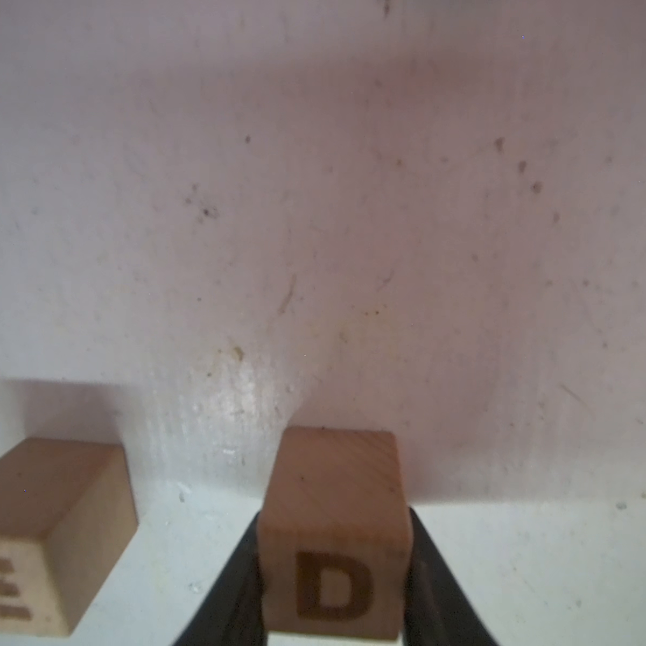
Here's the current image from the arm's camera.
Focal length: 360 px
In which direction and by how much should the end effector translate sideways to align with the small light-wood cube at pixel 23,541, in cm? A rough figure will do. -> 7 centimetres left
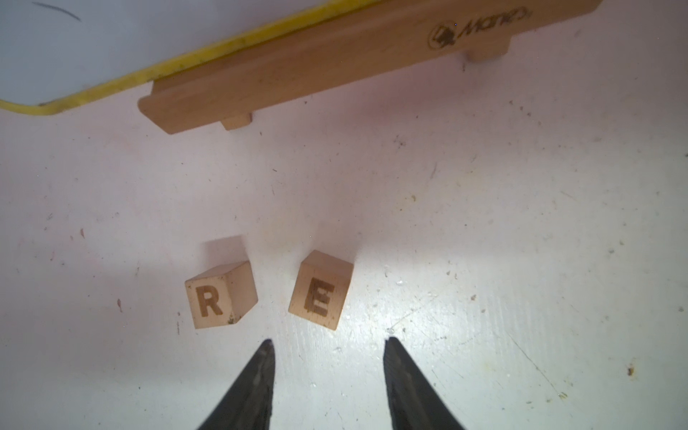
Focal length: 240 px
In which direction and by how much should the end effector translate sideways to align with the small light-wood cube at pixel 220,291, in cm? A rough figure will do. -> 7 centimetres left
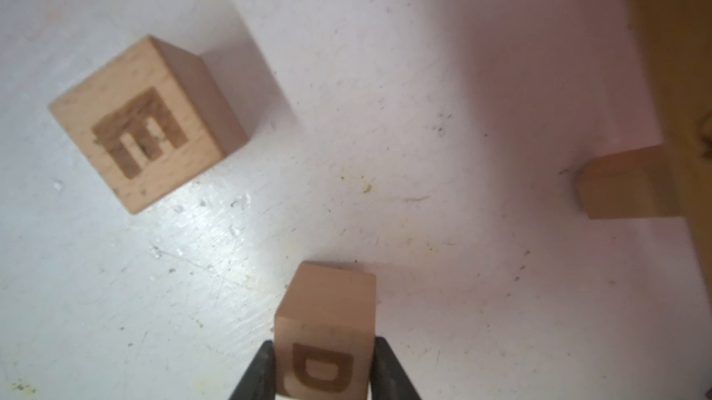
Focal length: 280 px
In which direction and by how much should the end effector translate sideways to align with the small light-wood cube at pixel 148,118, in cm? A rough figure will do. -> 4 centimetres left
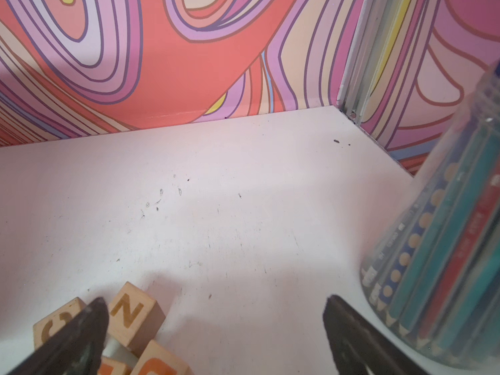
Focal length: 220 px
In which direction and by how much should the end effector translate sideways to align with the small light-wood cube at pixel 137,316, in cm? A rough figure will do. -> 6 centimetres left
